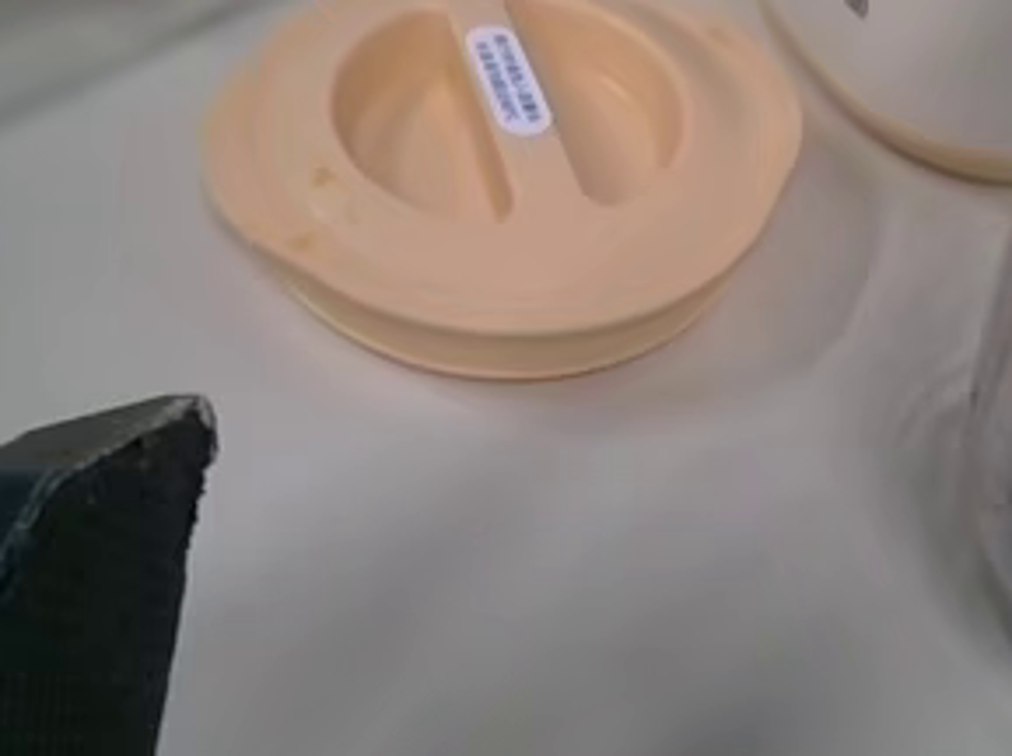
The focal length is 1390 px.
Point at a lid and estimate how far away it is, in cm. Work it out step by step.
Position in the image: (506, 162)
Edges: (260, 53), (731, 268)
Apparent span = √((731 - 260)² + (268 - 53)²) = 518 px
Actual span ≈ 12.2 cm
Distance = focal length × actual span / apparent span = 1390 × 12.2 / 518 = 32.7 cm
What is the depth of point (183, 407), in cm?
9.7
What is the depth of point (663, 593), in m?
0.27
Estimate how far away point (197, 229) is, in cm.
32.2
